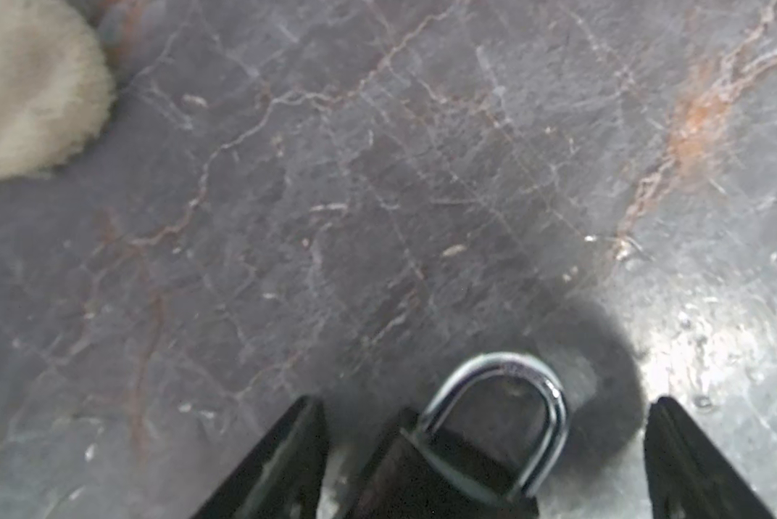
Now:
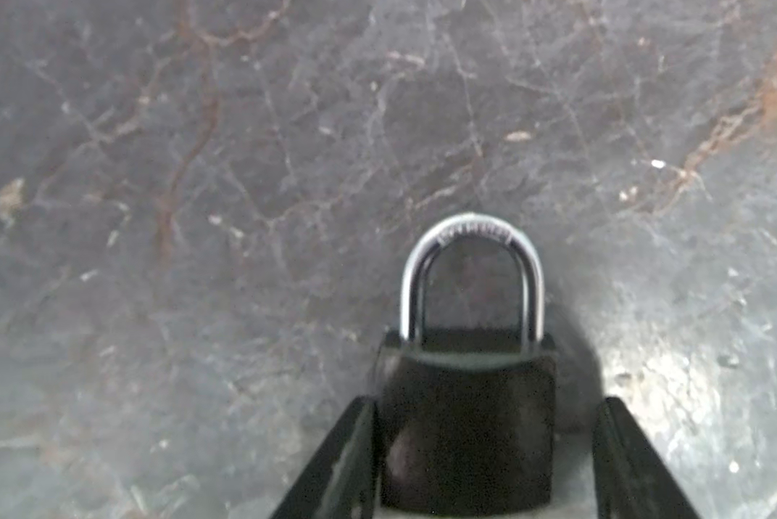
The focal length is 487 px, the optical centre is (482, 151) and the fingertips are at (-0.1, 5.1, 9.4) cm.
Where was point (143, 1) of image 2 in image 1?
[66, 224]
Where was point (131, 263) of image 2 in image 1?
[115, 470]
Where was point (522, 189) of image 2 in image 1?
[469, 297]
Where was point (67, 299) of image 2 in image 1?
out of view
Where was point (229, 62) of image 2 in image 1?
[162, 258]
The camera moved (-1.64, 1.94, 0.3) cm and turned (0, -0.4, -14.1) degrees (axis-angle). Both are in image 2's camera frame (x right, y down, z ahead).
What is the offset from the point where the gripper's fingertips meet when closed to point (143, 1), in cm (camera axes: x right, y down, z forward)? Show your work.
Match in image 1: (66, 224)
Lens distortion: small, but non-square pixels can throw off triangulation
Estimated depth ~ 9.0 cm
Right of the camera ~ -6.3 cm
Down from the camera ~ -2.6 cm
Offset = (right, down, depth) - fingertips = (-6.3, -2.6, 9.0) - (-0.1, 5.1, 9.4) = (-6.2, -7.7, -0.4) cm
Between the fingers? no
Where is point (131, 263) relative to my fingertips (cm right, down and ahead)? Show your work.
Match in image 1: (115, 470)
Lens distortion: small, but non-square pixels can throw off triangulation
Estimated depth ~ 9.4 cm
Right of the camera ~ -6.8 cm
Down from the camera ~ 2.0 cm
Offset = (right, down, depth) - fingertips = (-6.8, 2.0, 9.4) - (-0.1, 5.1, 9.4) = (-6.7, -3.1, 0.0) cm
Between the fingers? no
